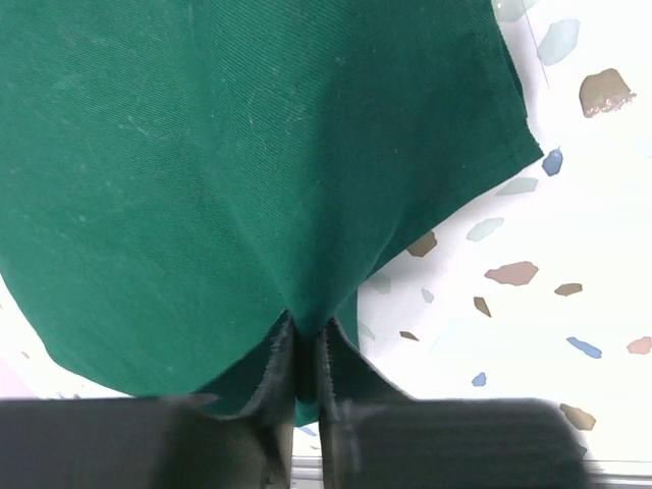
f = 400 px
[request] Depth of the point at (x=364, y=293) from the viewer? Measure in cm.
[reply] 20.7 centimetres
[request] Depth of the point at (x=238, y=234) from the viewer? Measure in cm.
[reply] 14.0 centimetres
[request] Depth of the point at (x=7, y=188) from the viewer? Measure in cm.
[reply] 16.7 centimetres
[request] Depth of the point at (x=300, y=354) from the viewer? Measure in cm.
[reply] 11.7 centimetres
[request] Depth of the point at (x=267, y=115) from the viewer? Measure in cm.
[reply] 9.6 centimetres
